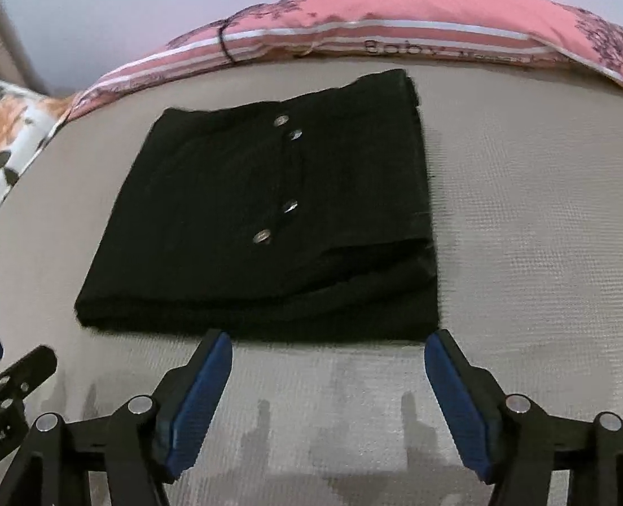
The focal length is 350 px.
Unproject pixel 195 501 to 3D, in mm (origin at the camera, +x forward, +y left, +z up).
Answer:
(156, 68, -143)

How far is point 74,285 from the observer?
0.888ft

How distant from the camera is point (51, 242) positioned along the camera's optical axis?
318mm

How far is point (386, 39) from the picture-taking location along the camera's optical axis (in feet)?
1.109

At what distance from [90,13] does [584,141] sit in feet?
3.070

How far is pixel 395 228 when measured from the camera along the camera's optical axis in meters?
0.166

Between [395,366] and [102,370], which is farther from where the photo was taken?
[102,370]

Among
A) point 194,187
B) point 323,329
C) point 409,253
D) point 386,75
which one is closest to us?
point 409,253

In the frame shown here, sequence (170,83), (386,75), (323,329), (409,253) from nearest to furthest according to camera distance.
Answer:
(409,253) < (323,329) < (386,75) < (170,83)

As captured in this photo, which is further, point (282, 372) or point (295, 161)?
point (295, 161)

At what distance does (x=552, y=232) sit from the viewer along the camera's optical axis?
8.03 inches

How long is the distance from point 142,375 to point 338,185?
0.180m

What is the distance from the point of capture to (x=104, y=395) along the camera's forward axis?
20.2 centimetres

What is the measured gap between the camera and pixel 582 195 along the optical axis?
21.4cm

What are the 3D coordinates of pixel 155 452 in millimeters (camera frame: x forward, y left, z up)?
(66, 37, -46)

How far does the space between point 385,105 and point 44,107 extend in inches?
26.07

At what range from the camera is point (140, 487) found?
0.052m

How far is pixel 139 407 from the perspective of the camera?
7.6 cm

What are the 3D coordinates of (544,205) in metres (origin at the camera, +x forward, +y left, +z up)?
(0.217, -0.174, 0.035)

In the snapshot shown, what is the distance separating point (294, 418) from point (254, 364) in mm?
40

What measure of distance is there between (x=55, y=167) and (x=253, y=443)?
19.64 inches

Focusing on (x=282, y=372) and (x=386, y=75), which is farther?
(x=386, y=75)

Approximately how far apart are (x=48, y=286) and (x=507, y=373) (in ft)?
1.294
